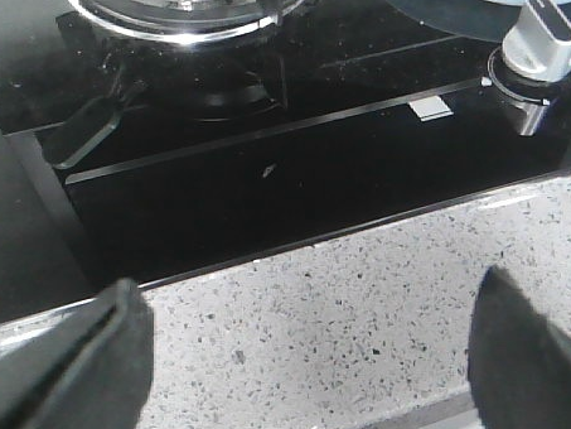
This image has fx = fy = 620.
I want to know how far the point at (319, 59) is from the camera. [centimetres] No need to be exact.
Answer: ~37 cm
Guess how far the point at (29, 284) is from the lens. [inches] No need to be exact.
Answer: ~11 in
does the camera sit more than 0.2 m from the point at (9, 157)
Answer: yes
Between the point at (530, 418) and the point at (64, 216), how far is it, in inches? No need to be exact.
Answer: ~10 in
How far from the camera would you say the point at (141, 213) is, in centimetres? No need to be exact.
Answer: ~31 cm
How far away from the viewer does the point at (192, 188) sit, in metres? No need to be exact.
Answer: ~0.32 m
